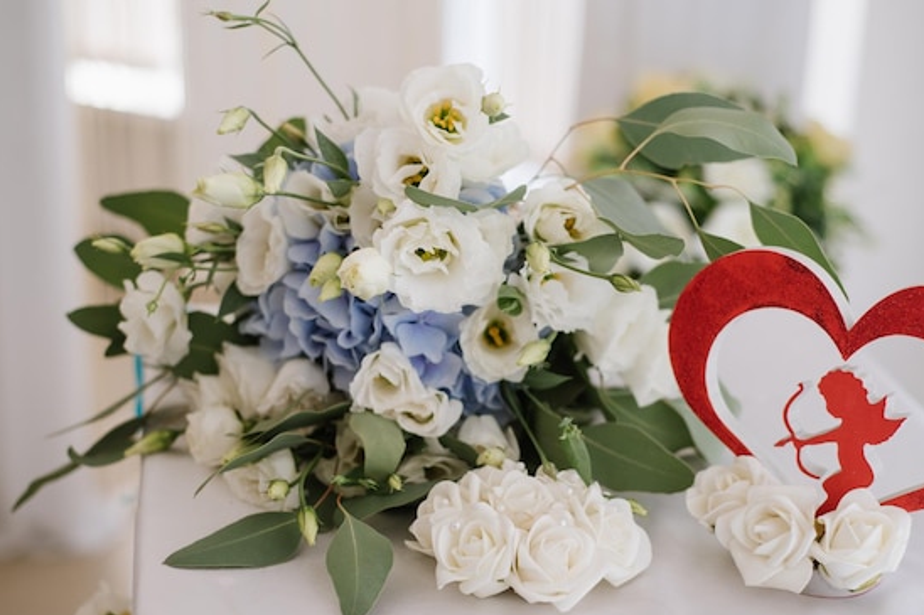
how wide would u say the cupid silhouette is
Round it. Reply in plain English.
The cupid silhouette: about 7 cm.
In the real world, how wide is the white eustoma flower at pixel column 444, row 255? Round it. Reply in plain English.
Probably around 7 cm.
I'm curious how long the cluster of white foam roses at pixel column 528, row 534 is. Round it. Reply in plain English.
around 12 cm
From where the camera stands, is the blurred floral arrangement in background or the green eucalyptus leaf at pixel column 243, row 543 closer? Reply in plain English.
I'd say the green eucalyptus leaf.
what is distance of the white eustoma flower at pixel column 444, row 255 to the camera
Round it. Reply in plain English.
Looks like 104 cm.
